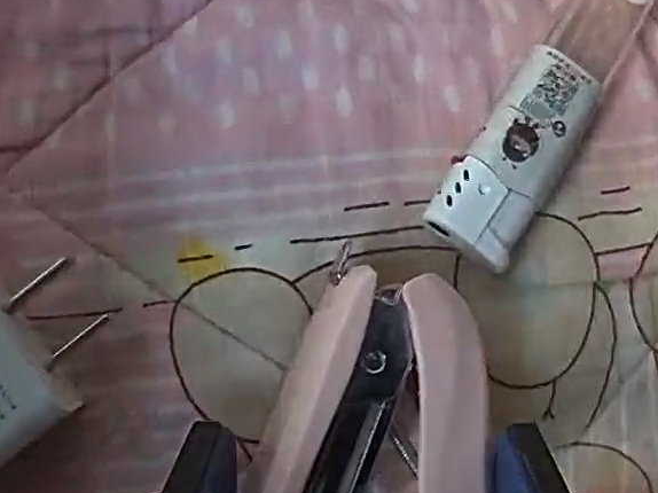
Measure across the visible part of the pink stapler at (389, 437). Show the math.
Physical span ≈ 3.7 cm
Endpoints: (273, 412), (484, 458)
Span in pixels = √((484 − 273)² + (458 − 412)²) = 216 px
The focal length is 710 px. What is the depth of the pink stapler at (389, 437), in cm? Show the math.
Depth = focal length × physical span / span in pixels = 710 × 3.7 / 216 = 12.2 cm
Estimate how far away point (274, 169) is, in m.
0.136
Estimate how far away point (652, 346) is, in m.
0.147
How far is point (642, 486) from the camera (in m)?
0.144
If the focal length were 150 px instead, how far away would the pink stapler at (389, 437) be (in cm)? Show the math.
Depth = focal length × physical span / span in pixels = 150 × 3.7 / 216 = 2.6 cm
